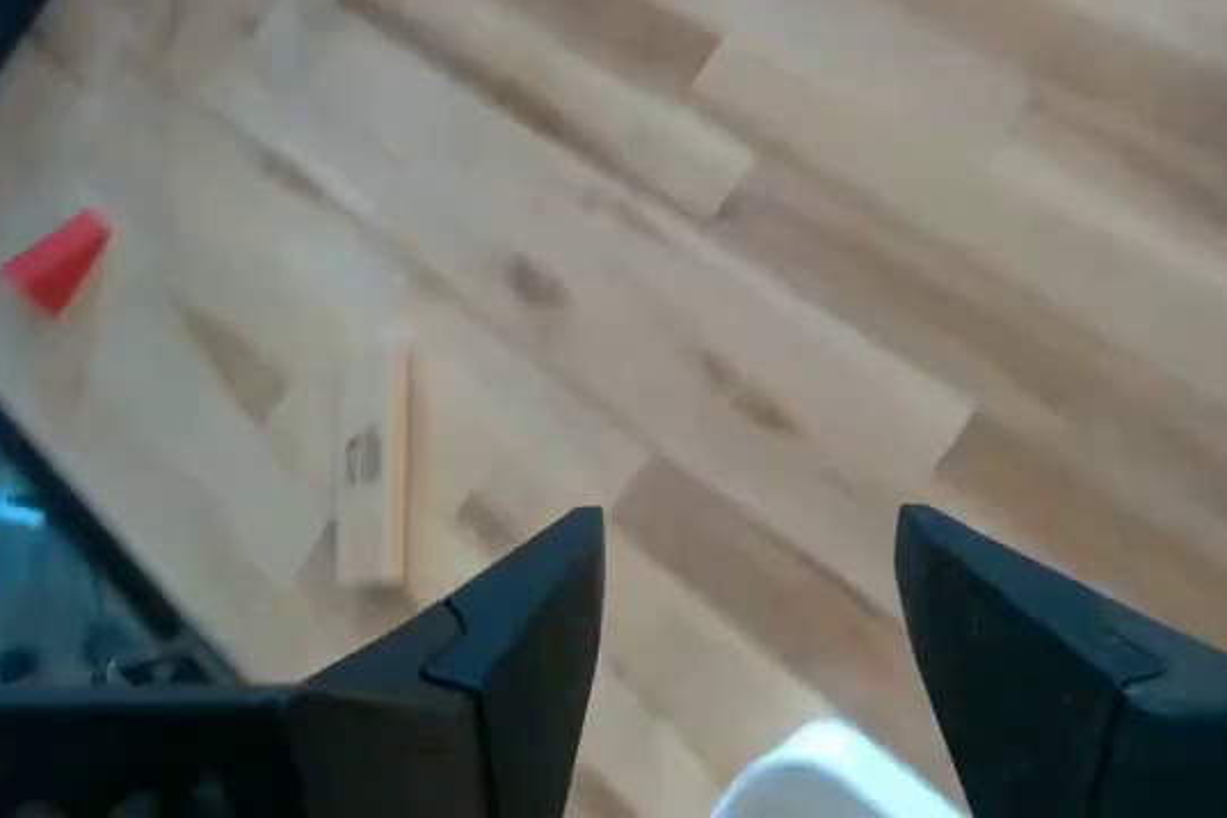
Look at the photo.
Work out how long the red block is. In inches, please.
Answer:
2.5
